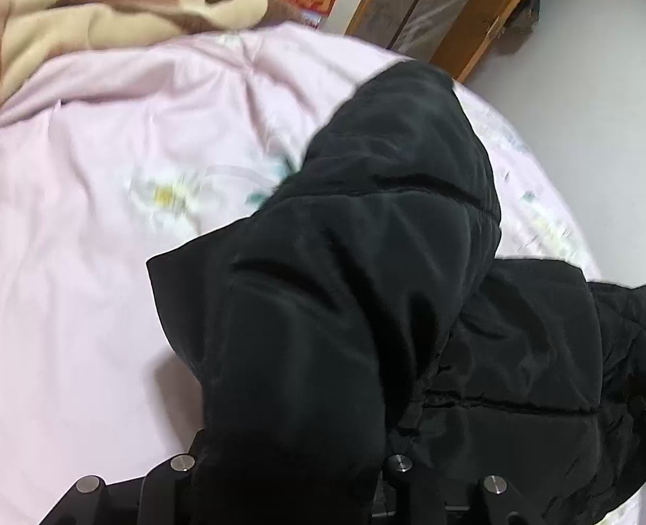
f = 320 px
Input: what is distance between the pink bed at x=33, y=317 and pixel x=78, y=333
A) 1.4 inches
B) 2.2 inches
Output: B) 2.2 inches
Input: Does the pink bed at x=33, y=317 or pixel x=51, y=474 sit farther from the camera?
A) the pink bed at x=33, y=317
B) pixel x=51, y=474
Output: A) the pink bed at x=33, y=317
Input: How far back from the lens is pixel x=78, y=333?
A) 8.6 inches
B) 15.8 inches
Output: A) 8.6 inches
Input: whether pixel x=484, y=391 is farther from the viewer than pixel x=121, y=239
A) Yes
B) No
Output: B) No
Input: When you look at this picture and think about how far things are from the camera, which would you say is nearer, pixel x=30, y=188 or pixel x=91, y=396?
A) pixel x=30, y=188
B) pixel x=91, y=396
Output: B) pixel x=91, y=396
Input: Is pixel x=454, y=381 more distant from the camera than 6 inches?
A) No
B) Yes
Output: B) Yes
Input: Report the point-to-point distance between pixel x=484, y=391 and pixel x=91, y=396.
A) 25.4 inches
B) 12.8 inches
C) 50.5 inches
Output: B) 12.8 inches
